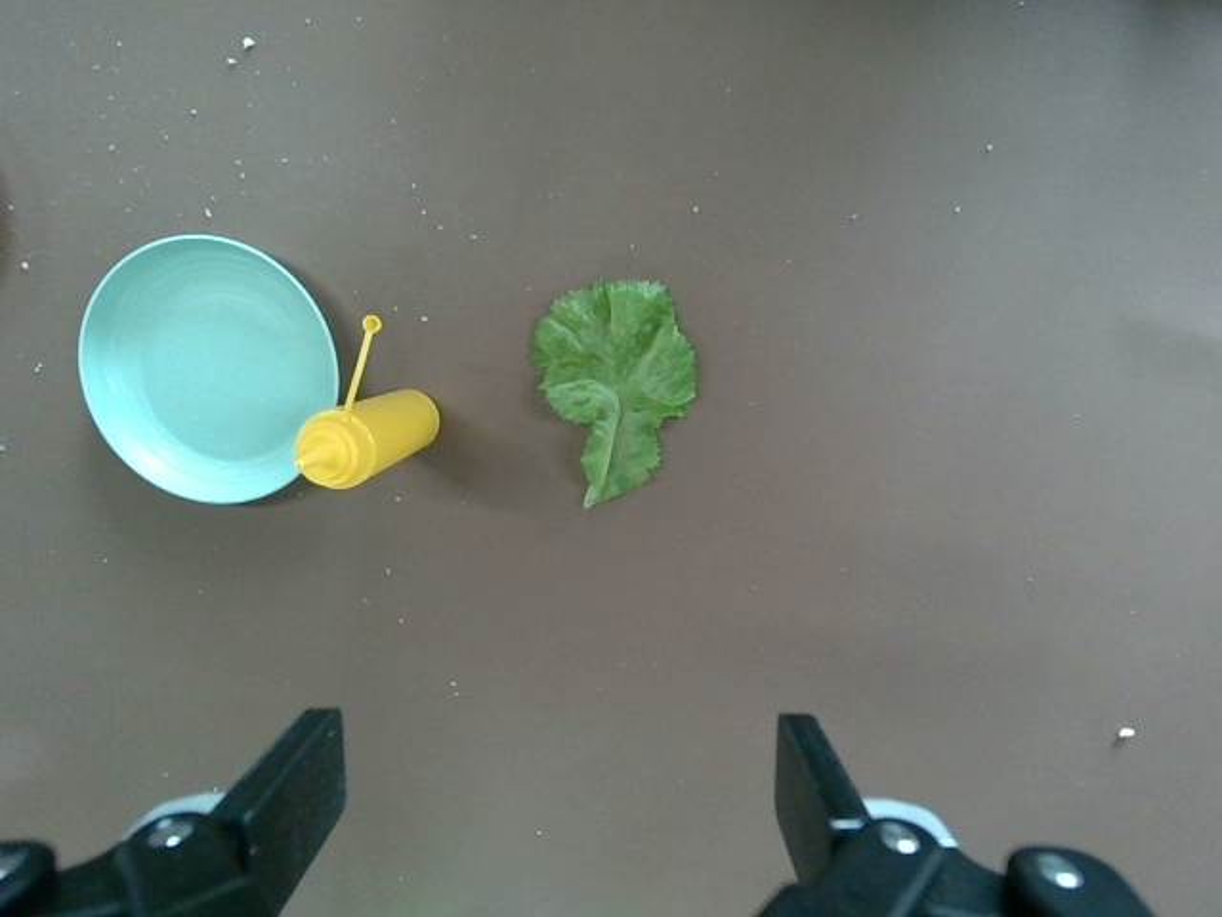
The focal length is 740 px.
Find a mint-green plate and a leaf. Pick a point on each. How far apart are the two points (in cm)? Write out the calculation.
Mint-green plate: pixel (205, 358), depth ≈ 56.2 cm
Leaf: pixel (613, 354), depth ≈ 54.4 cm
Difference in the image plane ≈ 31.3 cm
Depth difference = 56.2 - 54.4 = 1.8 cm
Straight-line distance = √(difference in the image plane² + depth difference²) = √(31.3² + 1.8²) = 31.4 cm
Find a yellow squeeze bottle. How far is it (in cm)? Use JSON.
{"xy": [354, 440], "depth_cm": 41.9}
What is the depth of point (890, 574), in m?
0.573
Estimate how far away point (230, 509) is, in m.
0.590
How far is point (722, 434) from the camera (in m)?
0.560
